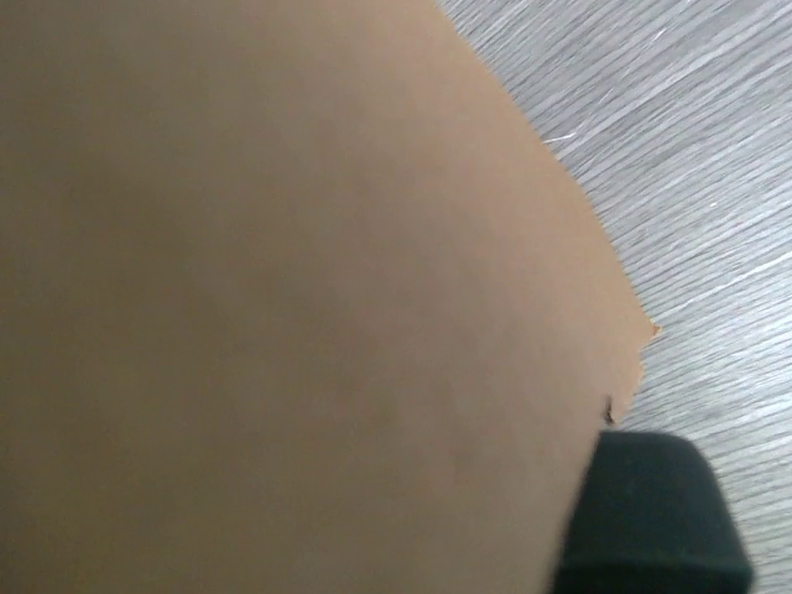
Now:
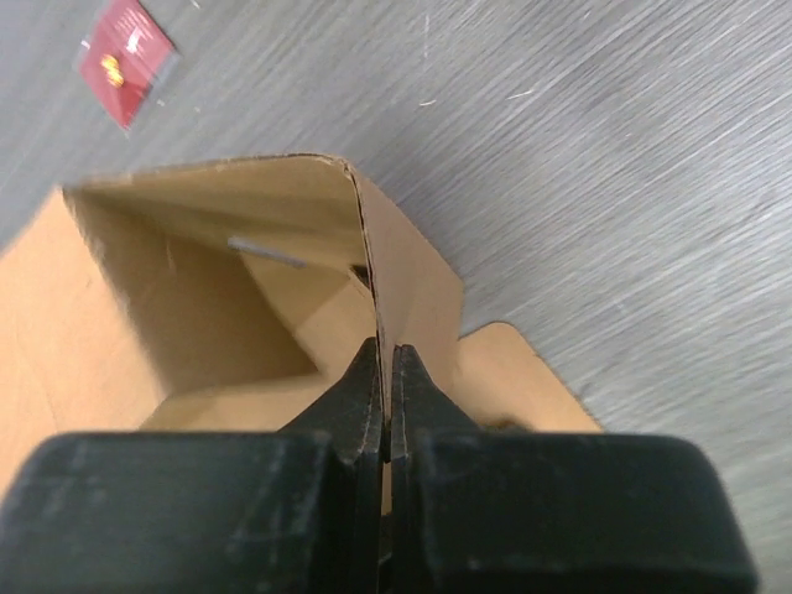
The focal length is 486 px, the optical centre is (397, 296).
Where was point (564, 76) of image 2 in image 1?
[622, 116]
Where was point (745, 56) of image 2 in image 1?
out of view
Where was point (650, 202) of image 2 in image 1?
[742, 305]
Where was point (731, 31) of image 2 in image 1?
out of view
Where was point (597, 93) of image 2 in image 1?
[669, 142]
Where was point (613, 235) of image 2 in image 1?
[681, 347]
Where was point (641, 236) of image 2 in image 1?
[725, 354]
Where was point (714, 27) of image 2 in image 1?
out of view
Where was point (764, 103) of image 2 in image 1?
out of view
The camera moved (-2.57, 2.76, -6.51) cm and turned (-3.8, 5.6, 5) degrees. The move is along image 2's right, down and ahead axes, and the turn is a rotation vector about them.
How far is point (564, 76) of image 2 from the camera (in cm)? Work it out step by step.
Match in image 1: (622, 116)
Lens distortion: small
Without the rotation = (622, 116) rotated by (3.8, -5.6, -5) degrees = (555, 69)
Parallax in x = 555 − 564 = -9 px, too small to triangulate
Depth ≈ 22.8 cm
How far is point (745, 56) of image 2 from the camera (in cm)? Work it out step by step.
Match in image 1: out of view, so can't triangulate
Depth ≈ 20.3 cm
